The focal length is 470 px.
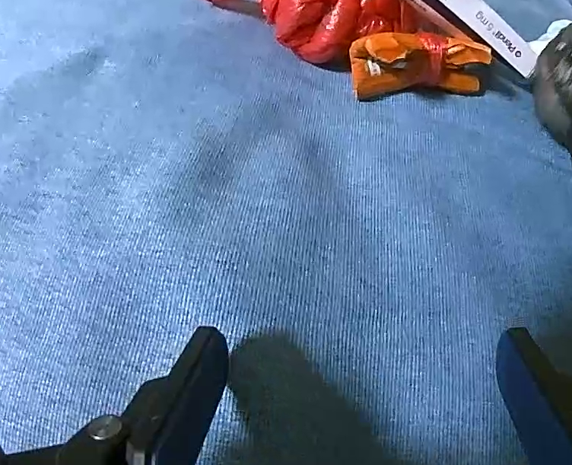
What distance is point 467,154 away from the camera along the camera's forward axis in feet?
0.67

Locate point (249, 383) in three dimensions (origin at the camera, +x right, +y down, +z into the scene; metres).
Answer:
(-0.012, 0.045, 0.134)

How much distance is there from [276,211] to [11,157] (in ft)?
0.39

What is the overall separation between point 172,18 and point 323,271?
6.93 inches

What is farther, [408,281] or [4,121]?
[4,121]

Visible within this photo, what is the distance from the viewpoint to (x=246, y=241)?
16.2 cm

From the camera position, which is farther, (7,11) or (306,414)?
(7,11)

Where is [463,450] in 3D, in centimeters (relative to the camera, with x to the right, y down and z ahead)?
(5.2, 6.8, 12.6)

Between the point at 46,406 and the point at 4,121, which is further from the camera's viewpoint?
the point at 4,121

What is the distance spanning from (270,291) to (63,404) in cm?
7.6

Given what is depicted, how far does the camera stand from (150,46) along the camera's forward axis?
224mm

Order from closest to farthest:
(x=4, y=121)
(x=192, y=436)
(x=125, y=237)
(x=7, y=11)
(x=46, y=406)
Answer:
(x=192, y=436) → (x=46, y=406) → (x=125, y=237) → (x=4, y=121) → (x=7, y=11)

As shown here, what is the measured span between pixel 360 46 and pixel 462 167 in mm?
75

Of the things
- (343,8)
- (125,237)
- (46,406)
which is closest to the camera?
(46,406)

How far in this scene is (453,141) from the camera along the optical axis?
0.21 metres

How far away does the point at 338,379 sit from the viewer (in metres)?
0.14

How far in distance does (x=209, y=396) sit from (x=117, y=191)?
0.312ft

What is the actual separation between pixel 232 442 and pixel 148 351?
0.04 m

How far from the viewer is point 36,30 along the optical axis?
228 millimetres

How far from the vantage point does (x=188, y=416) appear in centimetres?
8.9

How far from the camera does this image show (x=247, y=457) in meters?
0.12

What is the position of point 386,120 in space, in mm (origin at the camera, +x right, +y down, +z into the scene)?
(47, -53, 214)

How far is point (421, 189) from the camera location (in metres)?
0.19
